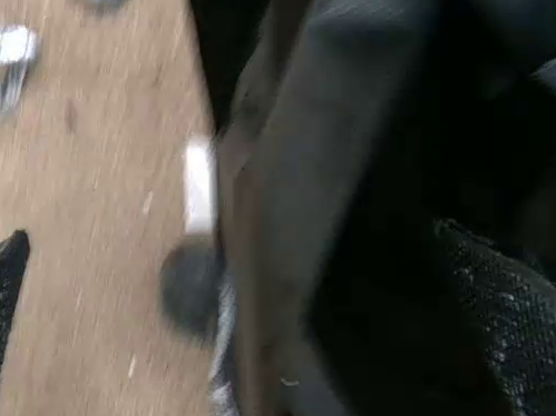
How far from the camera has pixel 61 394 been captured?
0.35 metres

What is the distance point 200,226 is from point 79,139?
0.10 metres

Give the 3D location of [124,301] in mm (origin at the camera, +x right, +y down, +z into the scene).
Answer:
(-107, 50, 370)

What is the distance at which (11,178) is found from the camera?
1.246 ft

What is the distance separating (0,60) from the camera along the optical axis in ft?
1.32

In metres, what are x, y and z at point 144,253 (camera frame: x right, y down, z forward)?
(-0.096, 0.025, 0.383)

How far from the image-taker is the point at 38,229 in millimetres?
373

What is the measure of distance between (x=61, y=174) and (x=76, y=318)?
84 millimetres

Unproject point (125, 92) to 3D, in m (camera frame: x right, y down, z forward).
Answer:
(-0.119, -0.067, 0.415)

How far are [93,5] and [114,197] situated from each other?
0.429 feet

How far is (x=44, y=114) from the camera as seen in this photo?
398 millimetres

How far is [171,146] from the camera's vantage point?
409mm

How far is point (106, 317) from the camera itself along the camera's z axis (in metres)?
0.36

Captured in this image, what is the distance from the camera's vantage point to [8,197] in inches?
14.78

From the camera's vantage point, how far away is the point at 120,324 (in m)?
0.37
